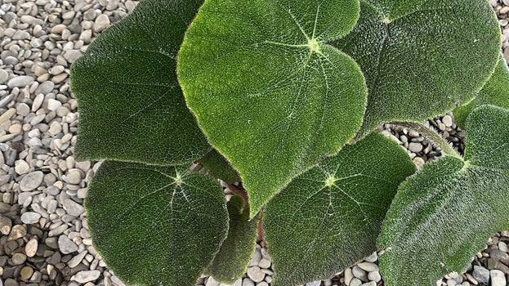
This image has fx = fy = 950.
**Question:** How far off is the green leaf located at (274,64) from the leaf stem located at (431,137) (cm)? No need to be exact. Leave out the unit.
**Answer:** 16

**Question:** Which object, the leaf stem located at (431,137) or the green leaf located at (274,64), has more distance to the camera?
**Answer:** leaf stem

